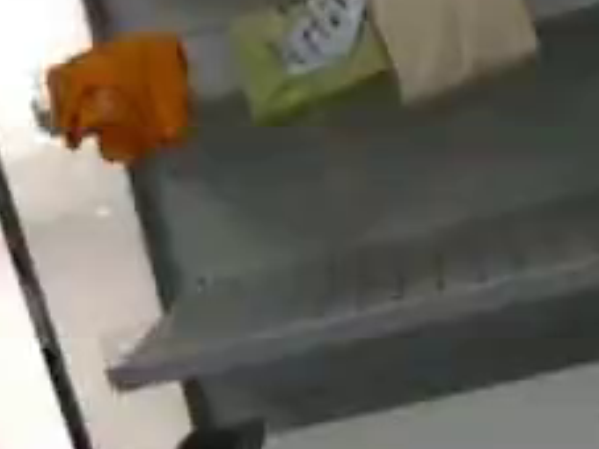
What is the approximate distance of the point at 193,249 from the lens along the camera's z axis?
5.265ft

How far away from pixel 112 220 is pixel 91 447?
0.75 m

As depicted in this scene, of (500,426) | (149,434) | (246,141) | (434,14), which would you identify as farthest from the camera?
(149,434)

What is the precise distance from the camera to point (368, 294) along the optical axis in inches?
50.14

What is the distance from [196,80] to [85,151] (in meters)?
0.70

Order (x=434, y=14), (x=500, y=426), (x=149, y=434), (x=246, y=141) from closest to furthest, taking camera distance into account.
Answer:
(x=500, y=426) → (x=434, y=14) → (x=246, y=141) → (x=149, y=434)

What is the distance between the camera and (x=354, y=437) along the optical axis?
63.2cm

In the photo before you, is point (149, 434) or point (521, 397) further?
point (149, 434)

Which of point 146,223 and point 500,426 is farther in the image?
point 146,223

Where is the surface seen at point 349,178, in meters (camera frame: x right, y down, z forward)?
(0.092, -0.080, 1.541)

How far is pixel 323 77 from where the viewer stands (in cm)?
114.1

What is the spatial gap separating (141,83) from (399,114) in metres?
0.50

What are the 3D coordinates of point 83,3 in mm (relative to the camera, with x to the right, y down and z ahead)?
(-372, -384, 1603)

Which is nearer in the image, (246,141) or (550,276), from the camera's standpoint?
(550,276)

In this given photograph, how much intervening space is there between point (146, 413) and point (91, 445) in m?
0.69

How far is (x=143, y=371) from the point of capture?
1241 millimetres

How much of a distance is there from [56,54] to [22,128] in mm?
169

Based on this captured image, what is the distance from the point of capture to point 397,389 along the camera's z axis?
1.54 metres

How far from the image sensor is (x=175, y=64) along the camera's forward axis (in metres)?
1.19

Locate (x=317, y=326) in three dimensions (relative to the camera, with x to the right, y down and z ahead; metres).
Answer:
(0.028, 0.138, 1.193)

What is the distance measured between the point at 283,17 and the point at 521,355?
726mm

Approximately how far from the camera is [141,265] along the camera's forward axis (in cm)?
187.0

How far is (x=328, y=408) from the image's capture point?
61.57 inches
